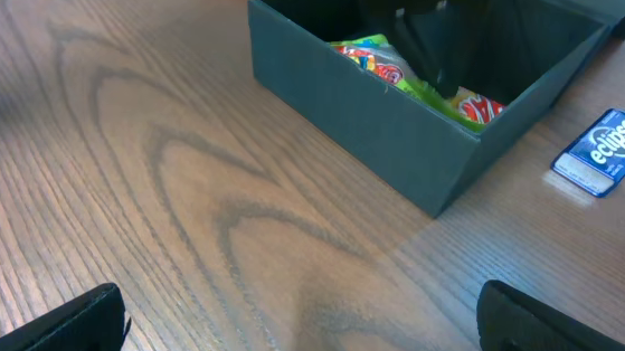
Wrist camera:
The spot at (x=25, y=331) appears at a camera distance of 66 millimetres.
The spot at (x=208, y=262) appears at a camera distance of 224 millimetres.
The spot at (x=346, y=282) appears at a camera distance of 221 millimetres.
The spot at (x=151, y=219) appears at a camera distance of 239 millimetres.
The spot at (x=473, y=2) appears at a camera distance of 180 millimetres.
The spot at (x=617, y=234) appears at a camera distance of 254 millimetres.
